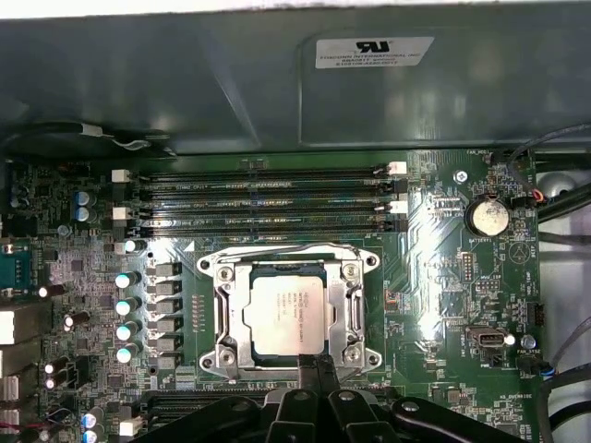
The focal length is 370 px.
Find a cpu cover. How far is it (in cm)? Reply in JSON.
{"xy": [225, 308], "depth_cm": 20.3}
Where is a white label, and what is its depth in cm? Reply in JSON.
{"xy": [374, 51], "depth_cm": 9.8}
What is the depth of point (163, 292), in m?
0.202
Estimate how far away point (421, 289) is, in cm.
20.7
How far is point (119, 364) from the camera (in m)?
0.208
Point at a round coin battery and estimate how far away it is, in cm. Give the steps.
Position in the image: (487, 216)
Edge pixels: (487, 197), (487, 236)
Span in the image = 236 − 197 = 39 px
Physical span ≈ 2.2 cm
Depth = focal length × physical span / span in the image = 370 × 2.2 / 39 = 20.9 cm
